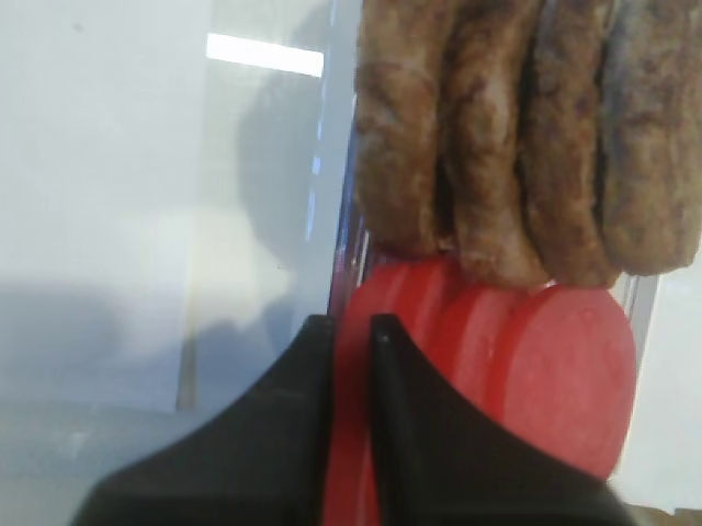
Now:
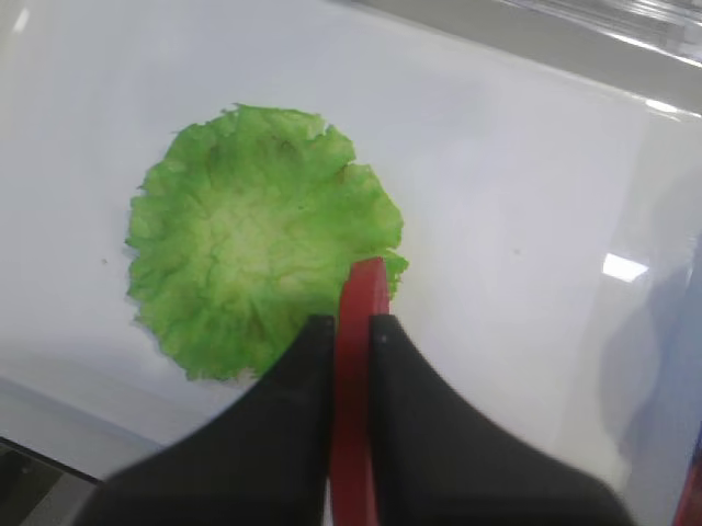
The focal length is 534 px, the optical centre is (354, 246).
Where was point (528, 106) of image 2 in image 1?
out of view
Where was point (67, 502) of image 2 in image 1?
out of view
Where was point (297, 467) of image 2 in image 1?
on the gripper
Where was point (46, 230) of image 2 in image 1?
out of view
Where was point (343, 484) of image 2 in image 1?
moved
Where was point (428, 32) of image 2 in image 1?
out of view
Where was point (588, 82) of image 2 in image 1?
out of view
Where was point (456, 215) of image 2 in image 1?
out of view
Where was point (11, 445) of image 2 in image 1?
out of view
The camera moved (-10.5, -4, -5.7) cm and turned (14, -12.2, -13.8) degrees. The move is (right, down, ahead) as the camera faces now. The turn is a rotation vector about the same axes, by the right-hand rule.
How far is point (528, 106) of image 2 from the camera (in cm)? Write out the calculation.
Same point in image 1: out of view, so can't triangulate
Depth by eye ≈ 25.1 cm
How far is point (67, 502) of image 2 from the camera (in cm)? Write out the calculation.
Same point in image 1: out of view, so can't triangulate
Depth by eye ≈ 23.0 cm
